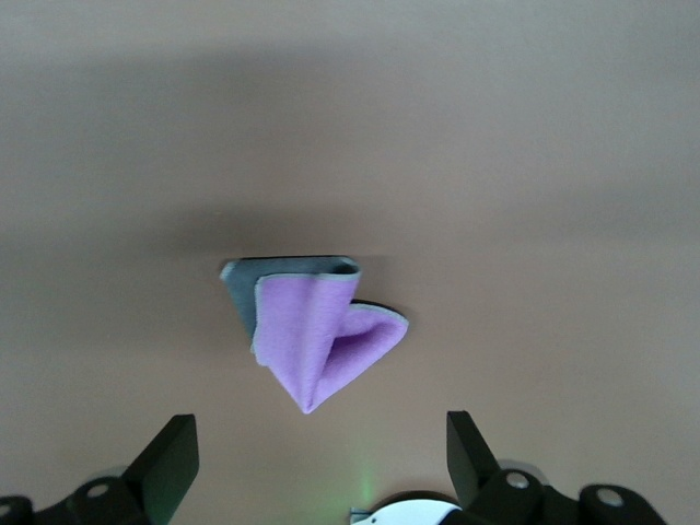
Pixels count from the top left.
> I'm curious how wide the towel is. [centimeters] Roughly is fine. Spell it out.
thirteen centimetres
